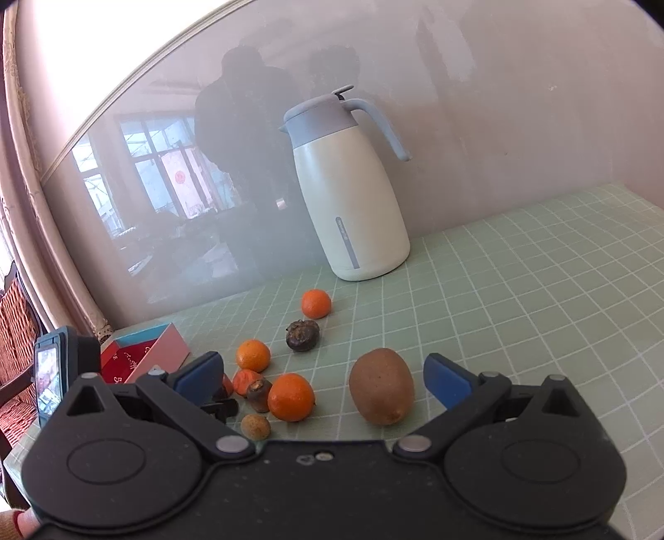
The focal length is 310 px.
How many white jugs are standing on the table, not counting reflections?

There is one white jug on the table.

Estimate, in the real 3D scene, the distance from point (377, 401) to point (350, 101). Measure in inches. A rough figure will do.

roughly 14 inches

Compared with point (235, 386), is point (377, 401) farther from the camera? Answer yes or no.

no

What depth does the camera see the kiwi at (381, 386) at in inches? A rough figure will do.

roughly 8 inches

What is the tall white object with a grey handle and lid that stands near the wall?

It is an insulated jug.

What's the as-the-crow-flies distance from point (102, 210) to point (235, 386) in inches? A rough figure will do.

roughly 25 inches

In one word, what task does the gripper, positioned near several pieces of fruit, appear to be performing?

Grasping.

